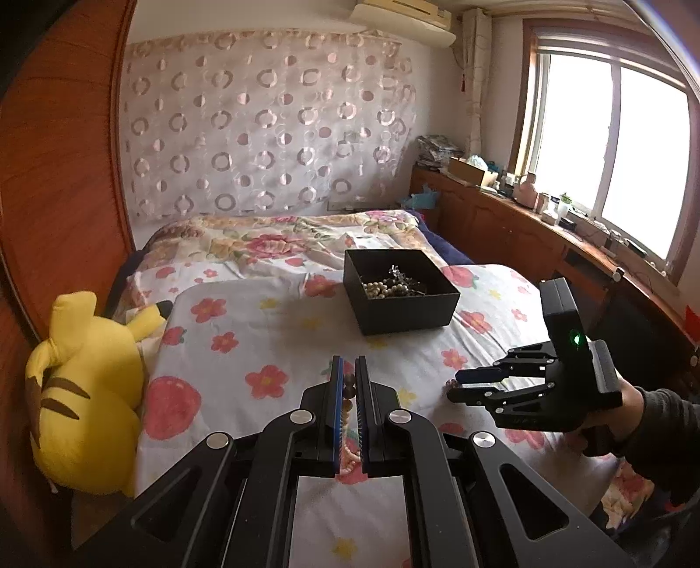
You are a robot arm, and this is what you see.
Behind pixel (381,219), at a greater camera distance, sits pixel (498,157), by 30 cm.
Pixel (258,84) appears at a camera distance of 135 cm.
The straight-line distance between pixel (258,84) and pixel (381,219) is 134 cm.
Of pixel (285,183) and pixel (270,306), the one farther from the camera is pixel (285,183).
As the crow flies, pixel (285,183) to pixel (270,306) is 182 cm.
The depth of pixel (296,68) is 137 cm.
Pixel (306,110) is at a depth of 160 cm.
